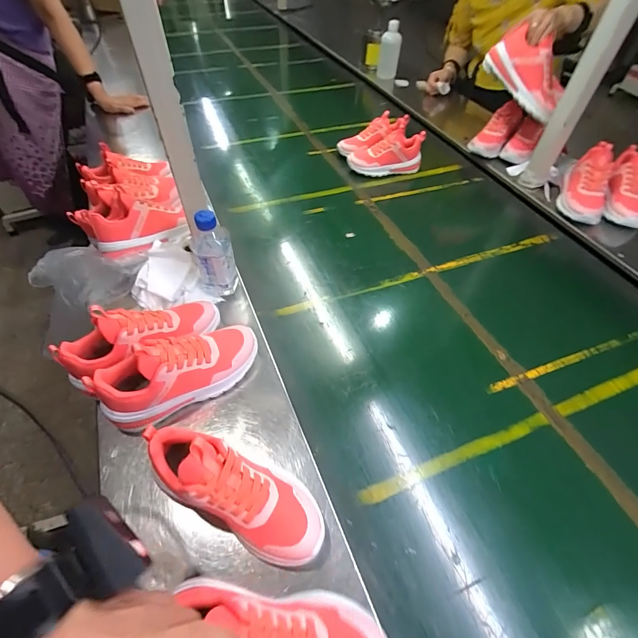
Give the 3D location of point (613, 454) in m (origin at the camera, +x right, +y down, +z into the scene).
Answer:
(0.482, 0.221, 0.573)

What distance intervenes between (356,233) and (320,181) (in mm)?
235

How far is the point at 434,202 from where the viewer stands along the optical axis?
118.6 centimetres

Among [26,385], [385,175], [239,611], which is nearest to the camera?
[239,611]

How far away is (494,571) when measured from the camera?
1.414ft

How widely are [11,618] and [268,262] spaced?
0.62m

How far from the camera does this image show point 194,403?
51.8 centimetres

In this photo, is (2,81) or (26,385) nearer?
(2,81)

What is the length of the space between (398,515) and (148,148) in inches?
50.90

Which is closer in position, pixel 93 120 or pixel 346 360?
pixel 346 360

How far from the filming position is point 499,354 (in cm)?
62.5

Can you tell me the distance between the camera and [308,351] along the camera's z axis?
62.6cm

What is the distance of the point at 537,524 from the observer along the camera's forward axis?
461 millimetres

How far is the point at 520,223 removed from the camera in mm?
1096

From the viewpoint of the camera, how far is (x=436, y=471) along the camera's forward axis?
0.50 meters

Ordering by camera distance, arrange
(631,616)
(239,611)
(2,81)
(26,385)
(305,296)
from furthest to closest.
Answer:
(26,385), (2,81), (305,296), (631,616), (239,611)

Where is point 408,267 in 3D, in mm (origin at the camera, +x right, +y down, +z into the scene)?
(191, -110, 751)

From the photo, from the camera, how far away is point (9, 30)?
1016 mm

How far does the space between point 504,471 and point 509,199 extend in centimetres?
88.1

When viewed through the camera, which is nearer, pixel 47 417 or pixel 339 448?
pixel 339 448

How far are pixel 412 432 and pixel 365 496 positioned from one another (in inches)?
4.69

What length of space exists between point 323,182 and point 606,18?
2.082 ft

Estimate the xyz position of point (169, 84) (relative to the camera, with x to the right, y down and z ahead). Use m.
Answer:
(-0.197, -0.309, 0.462)
